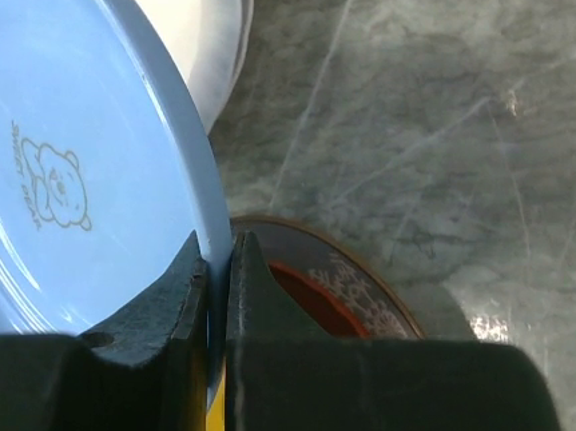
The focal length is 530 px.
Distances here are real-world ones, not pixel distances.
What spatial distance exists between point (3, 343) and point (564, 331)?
22.9cm

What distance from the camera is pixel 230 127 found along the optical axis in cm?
31.4

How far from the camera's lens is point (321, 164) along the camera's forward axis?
279 millimetres

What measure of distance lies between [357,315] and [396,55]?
0.123 metres

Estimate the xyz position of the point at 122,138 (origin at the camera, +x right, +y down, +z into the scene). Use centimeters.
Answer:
(-5.0, -2.3, 15.4)

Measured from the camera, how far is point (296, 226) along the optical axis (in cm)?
26.4

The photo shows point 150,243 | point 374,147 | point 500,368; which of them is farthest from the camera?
point 374,147

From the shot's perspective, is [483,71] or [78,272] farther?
[483,71]

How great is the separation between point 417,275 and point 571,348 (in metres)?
0.066

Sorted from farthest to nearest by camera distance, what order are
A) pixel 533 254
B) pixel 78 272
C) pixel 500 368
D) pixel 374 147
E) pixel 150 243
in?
pixel 374 147 → pixel 533 254 → pixel 78 272 → pixel 150 243 → pixel 500 368

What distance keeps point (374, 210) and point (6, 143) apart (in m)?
0.169

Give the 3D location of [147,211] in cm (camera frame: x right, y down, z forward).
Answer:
(-4.3, -0.1, 16.0)

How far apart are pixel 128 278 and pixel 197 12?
175 mm

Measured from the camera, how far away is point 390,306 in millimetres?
235

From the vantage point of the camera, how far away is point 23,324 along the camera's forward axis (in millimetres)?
225

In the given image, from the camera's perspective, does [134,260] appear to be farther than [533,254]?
No

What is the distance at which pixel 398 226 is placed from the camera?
10.11 inches

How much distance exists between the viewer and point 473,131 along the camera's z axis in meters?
0.234

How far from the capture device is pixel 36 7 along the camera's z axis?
15.1cm

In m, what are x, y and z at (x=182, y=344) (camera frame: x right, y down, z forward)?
(-0.014, 0.017, 0.071)

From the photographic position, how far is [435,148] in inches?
9.61

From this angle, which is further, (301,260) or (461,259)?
(301,260)

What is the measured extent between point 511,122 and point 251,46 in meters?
0.150
